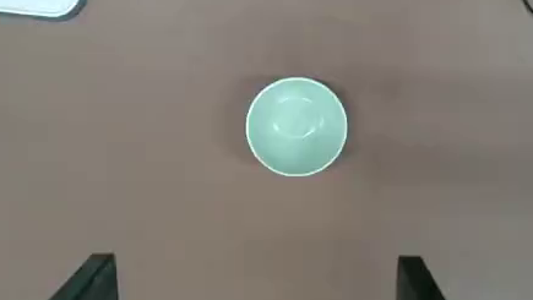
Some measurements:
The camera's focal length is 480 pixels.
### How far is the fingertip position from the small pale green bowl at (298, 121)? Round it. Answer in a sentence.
The separation between the fingertips and the small pale green bowl at (298, 121) measures 45 cm.

